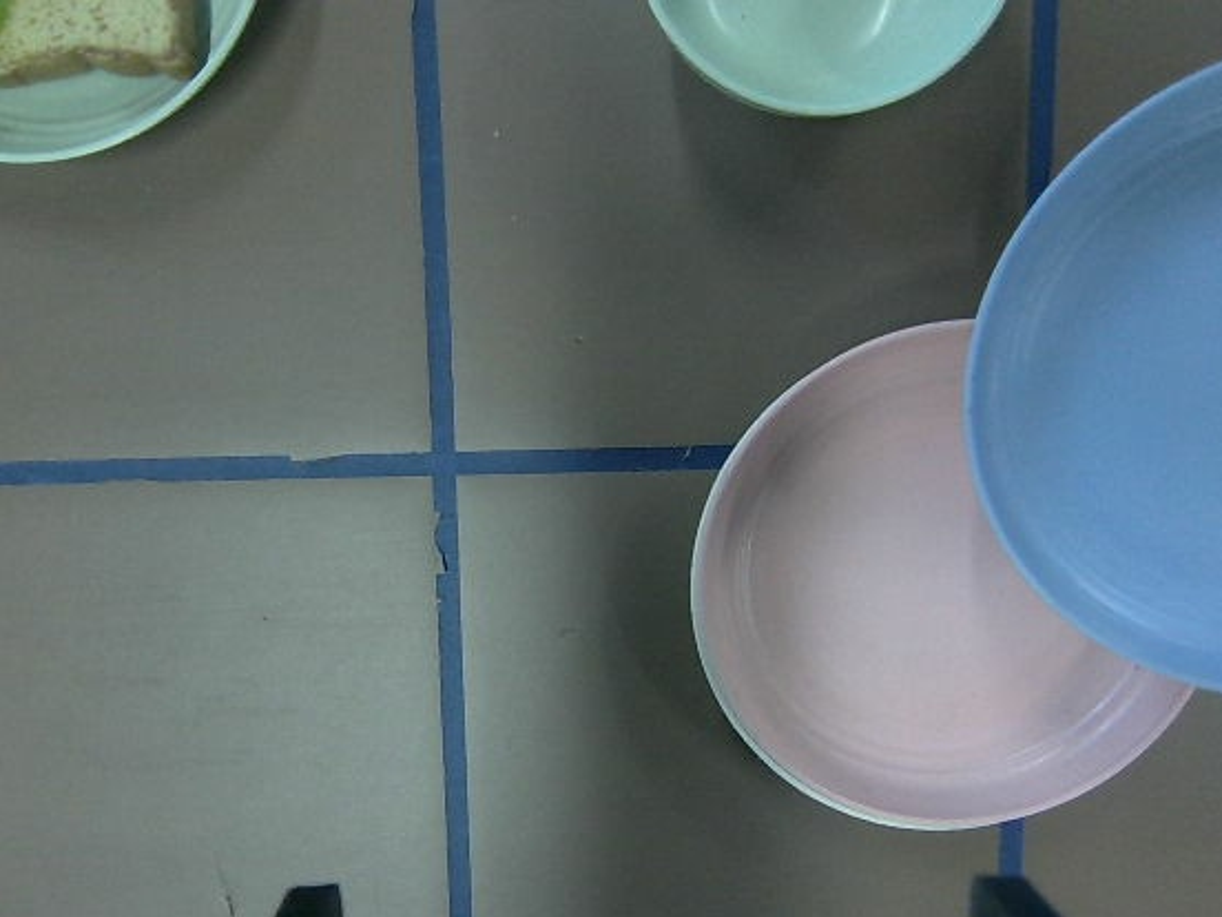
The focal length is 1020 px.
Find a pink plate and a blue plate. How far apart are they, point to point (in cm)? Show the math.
Pink plate: pixel (882, 654), depth ≈ 43.0 cm
Blue plate: pixel (1119, 399), depth ≈ 35.3 cm
Gap in the image plane ≈ 11.4 cm
Depth gap = 43.0 − 35.3 = 7.7 cm
Distance = √(gap in the image plane² + depth gap²) = √(11.4² + 7.7²) = 13.8 cm
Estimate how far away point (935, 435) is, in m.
0.415
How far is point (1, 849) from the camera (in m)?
0.453
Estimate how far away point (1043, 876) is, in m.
0.447
